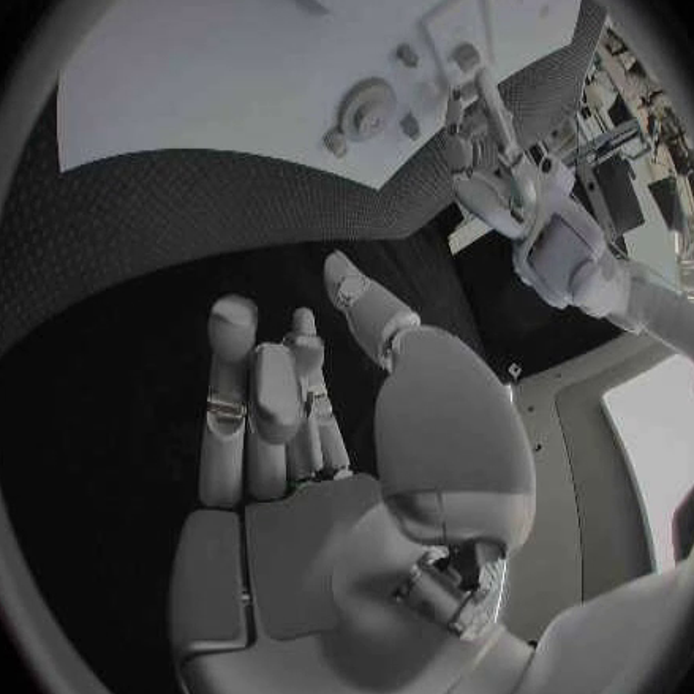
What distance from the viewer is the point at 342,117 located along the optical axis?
155 millimetres

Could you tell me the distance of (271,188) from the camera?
0.209 metres

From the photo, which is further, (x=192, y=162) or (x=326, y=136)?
(x=326, y=136)

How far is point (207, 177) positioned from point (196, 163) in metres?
0.019

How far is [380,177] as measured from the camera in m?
0.303

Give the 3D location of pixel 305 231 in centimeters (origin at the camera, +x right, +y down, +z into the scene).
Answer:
(-7.2, -16.1, 34.7)

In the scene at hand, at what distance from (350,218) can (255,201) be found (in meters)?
0.227

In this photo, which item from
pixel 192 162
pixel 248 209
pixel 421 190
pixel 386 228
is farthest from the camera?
pixel 386 228

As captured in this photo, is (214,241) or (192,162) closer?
(192,162)

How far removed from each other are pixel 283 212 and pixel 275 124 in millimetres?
127

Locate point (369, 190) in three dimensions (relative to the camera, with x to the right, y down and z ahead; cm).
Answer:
(3.7, -21.5, 32.8)

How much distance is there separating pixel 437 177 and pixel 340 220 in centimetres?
23.8

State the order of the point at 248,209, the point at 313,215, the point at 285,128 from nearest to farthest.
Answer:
the point at 285,128
the point at 248,209
the point at 313,215

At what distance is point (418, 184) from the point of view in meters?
0.387

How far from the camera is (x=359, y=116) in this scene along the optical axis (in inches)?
6.02

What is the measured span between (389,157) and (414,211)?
1.041ft

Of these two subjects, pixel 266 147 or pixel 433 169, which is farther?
pixel 433 169

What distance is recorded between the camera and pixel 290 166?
194mm

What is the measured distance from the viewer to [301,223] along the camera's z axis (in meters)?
0.315

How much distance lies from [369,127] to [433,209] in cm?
54.0

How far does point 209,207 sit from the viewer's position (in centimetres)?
17.4

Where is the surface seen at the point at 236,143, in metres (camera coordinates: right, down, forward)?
(-0.091, -0.134, 0.131)

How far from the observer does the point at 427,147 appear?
0.273 m
